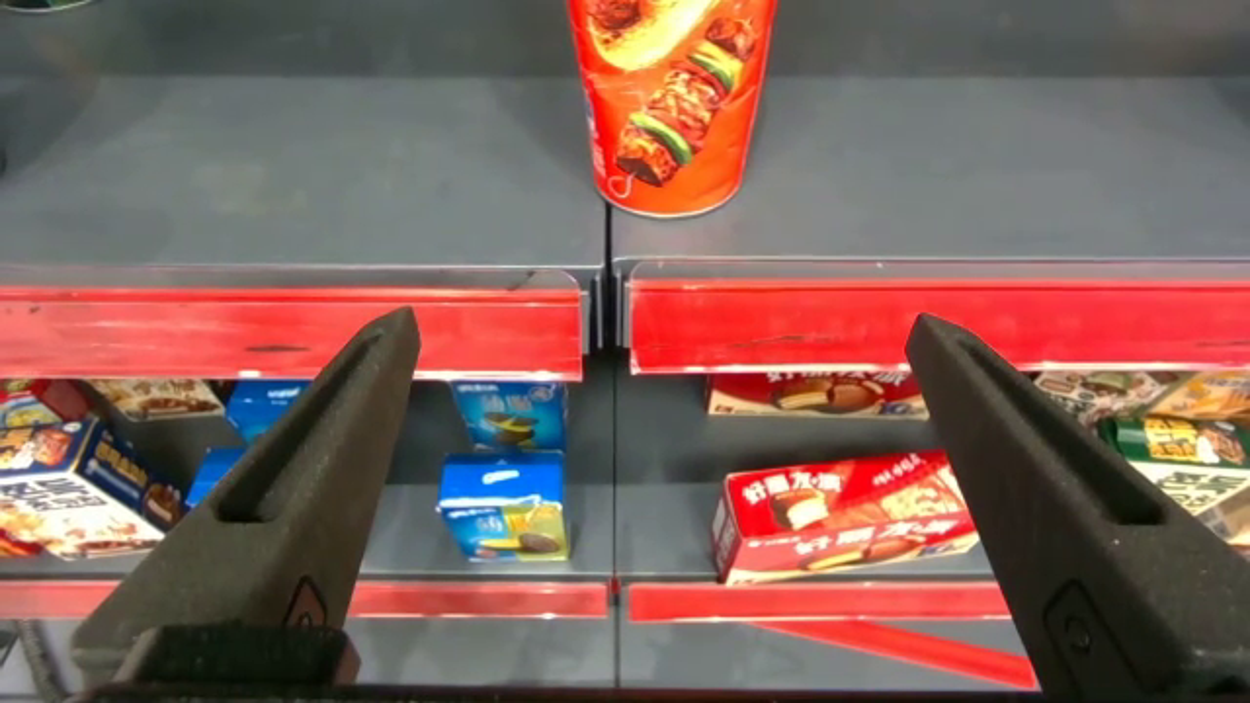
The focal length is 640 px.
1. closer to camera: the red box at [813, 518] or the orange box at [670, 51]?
orange box
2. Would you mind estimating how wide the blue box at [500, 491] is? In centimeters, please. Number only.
8.8
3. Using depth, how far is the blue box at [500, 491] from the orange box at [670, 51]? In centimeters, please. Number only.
33.2
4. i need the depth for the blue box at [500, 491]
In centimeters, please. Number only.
45.4
